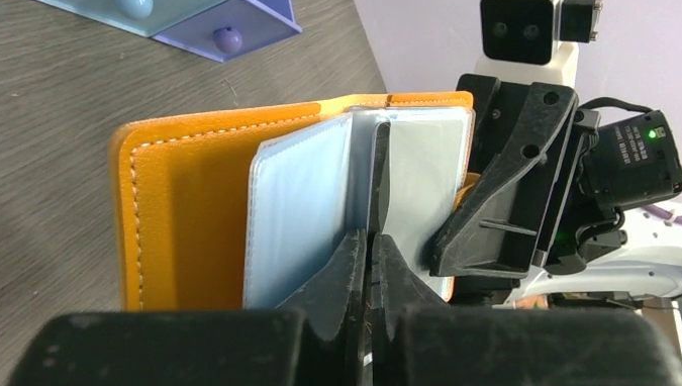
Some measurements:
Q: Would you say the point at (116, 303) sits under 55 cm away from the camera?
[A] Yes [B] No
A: [A]
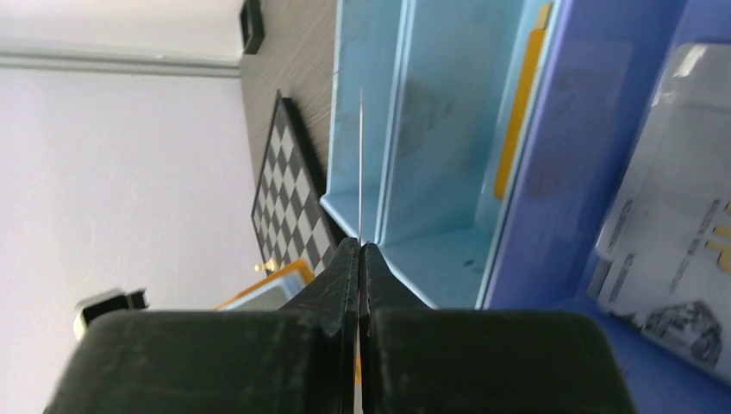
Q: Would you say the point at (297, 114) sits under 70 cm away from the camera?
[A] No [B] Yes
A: [B]
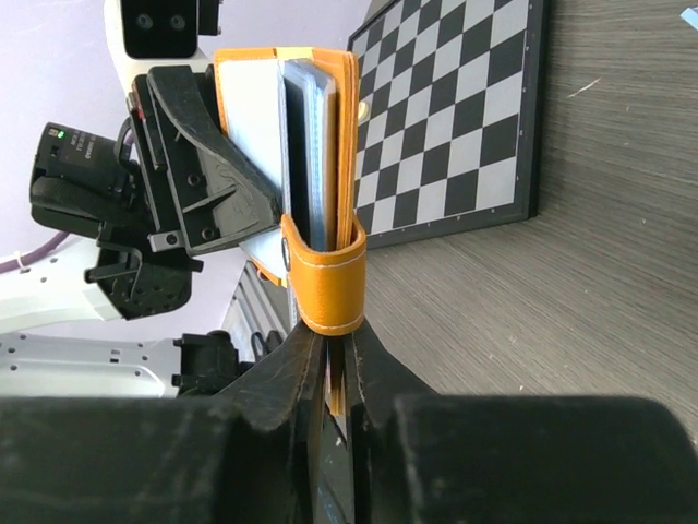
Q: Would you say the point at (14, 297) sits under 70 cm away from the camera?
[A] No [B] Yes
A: [B]
